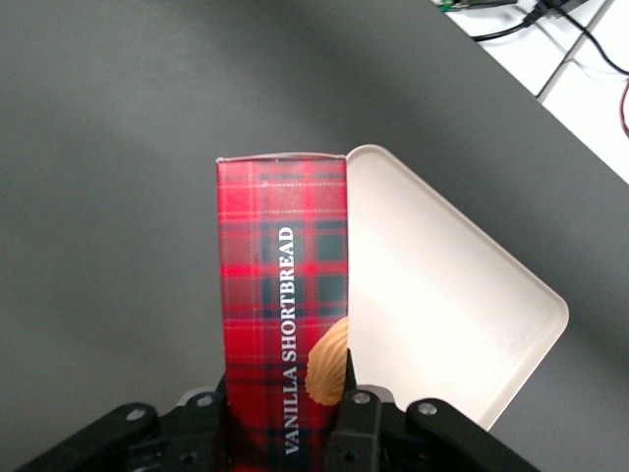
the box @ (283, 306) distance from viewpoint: 118 millimetres
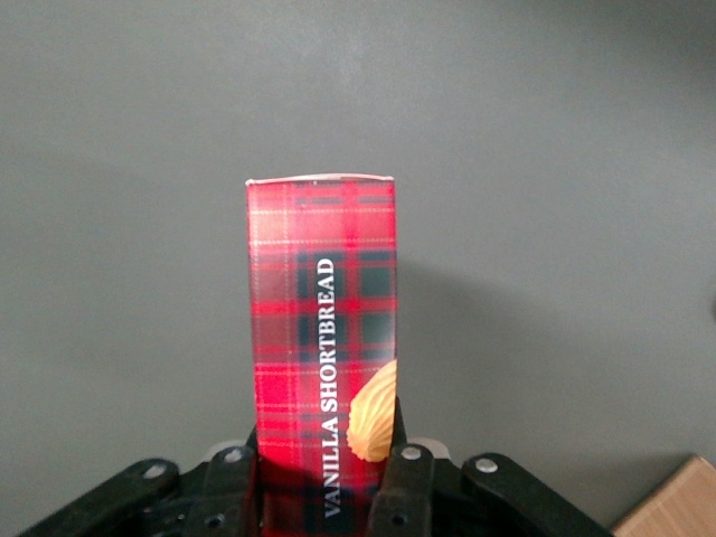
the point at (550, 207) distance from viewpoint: 469 millimetres
